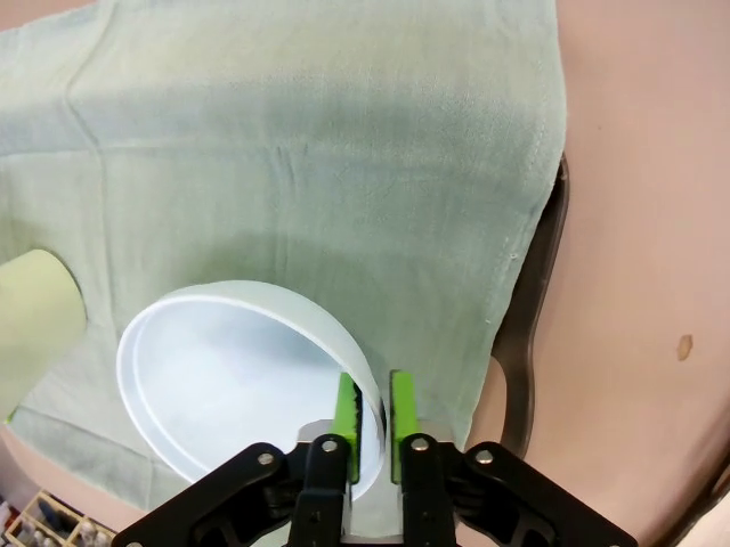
### How much farther away does the bowl @ (228, 386) sit than the mat @ (319, 147) (cm)? Digits only.
2.8

### Depth reading at the spot at (242, 231) (cm)? Digits only.
17.8

### how far the mat @ (319, 147) from the bowl @ (228, 386)
Use cm. Digits only.
11.3

### Has the spot at (436, 236) got more than 9 centimeters of space between it and the camera?
Yes

### How much is the distance from the spot at (687, 291) to the spot at (259, 45) (cm)? Digits only.
22.2

### Which is further into the scene, the spot at (318, 275) or the spot at (259, 45)?
spot at (318, 275)

